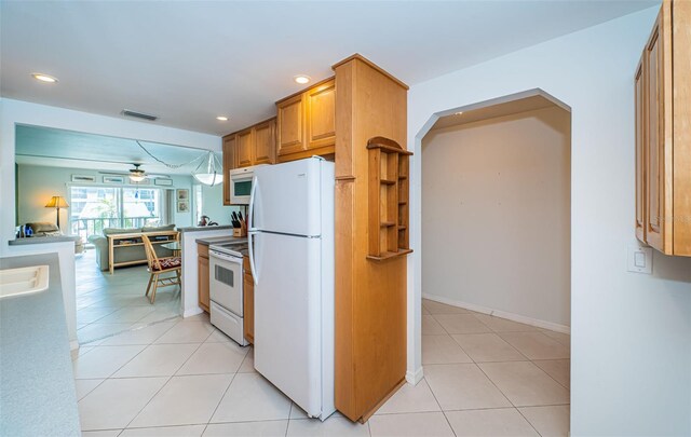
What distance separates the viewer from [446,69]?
184 cm

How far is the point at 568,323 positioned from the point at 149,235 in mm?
7001

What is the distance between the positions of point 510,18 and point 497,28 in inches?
3.1

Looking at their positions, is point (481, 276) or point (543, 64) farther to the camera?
point (481, 276)

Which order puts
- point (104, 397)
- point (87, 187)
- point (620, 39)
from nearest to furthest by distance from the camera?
point (620, 39)
point (104, 397)
point (87, 187)

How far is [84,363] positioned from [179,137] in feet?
8.00

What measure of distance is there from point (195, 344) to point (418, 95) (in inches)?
117

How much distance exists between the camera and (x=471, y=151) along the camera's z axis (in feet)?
11.2

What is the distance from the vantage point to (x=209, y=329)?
2955 millimetres

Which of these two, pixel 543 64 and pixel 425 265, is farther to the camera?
pixel 425 265

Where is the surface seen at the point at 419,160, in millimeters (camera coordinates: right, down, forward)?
(583, -460, 2162)

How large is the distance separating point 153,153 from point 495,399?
6245 mm

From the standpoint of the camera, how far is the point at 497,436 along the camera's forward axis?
1593mm

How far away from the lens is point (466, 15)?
133 centimetres

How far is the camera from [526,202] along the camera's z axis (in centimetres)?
304

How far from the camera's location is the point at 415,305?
2.11 m

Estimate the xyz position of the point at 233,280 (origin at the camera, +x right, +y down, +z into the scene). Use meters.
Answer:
(-1.05, 0.58, 2.59)

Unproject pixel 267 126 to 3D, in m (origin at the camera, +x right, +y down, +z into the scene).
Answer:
(-0.83, -0.97, 2.89)

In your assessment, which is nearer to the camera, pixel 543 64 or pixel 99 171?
pixel 543 64

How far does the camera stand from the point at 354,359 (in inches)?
65.7

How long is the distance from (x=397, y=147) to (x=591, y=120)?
1.02m

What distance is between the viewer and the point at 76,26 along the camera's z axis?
4.68 ft

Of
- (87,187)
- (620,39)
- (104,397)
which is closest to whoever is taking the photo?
(620,39)
